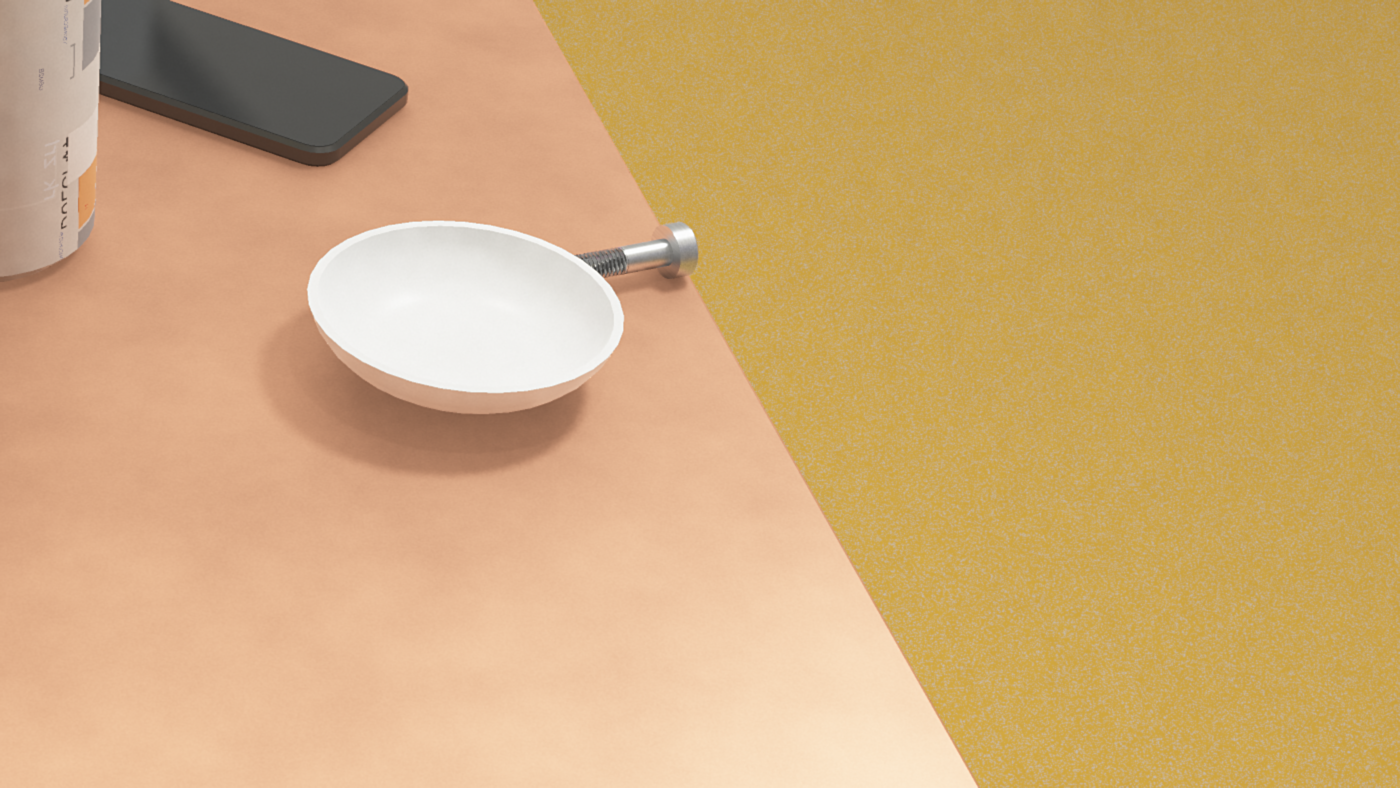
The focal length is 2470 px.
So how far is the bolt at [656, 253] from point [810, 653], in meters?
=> Somewhere around 0.197 m.
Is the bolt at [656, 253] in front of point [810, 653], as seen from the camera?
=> No
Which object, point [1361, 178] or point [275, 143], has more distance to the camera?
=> The farther one is point [1361, 178].
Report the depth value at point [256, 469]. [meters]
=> Roughly 0.733 m from the viewpoint.
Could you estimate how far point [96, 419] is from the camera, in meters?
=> Close to 0.741 m.
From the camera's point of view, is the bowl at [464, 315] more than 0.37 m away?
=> Yes
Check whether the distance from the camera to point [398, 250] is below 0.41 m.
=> No
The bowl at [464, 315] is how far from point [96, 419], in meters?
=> I'd say 0.131 m.
